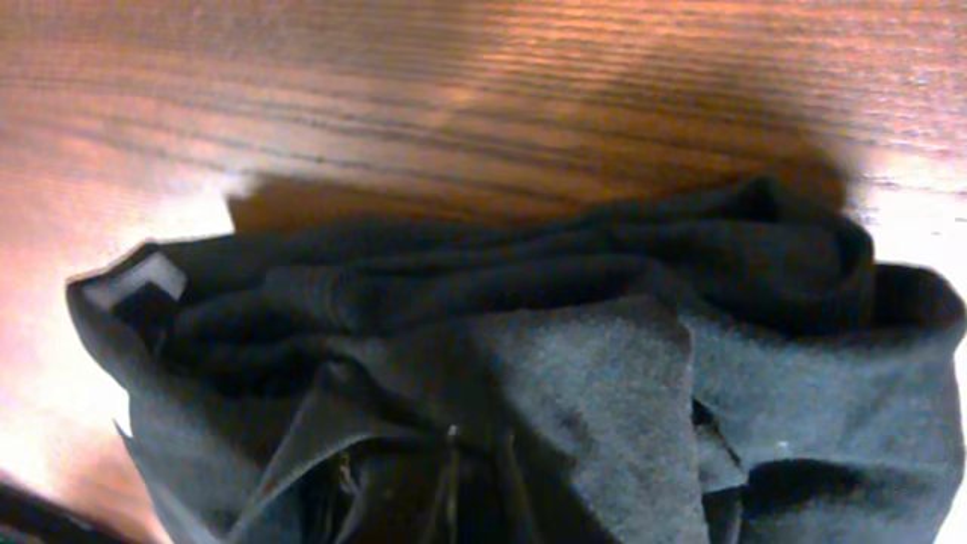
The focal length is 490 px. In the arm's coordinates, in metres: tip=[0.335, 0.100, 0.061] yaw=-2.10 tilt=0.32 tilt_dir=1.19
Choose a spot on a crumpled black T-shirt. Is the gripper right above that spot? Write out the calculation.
Crumpled black T-shirt: at (606, 348)
Going straight down, the gripper lands at: (549, 285)
Offset right in the picture ≈ 0.020 m
Offset up in the picture ≈ 0.019 m, after correcting for the viewing angle (in raw pixels, the point is below the landing spot)
Picture right, in the arm's axes = (cos(yaw), sin(yaw)) = (cos(-2.10), sin(-2.10)) = (-0.505, -0.863)
Picture up, in the arm's axes = (-sin(yaw), cos(yaw)) = (0.863, -0.505)
Move = offset right · picture right + offset up · picture up = 0.020 · (-0.505, -0.863) + 0.019 · (0.863, -0.505) = (0.006, -0.027) m
New position = tip + move = (0.335, 0.100) + (0.006, -0.027) = (0.341, 0.073) m
Length of the move = √(0.006² + (-0.027)²) = 0.028 m
Lined up (within 0.02 m)? 0.028 ≥ 0.02, so no
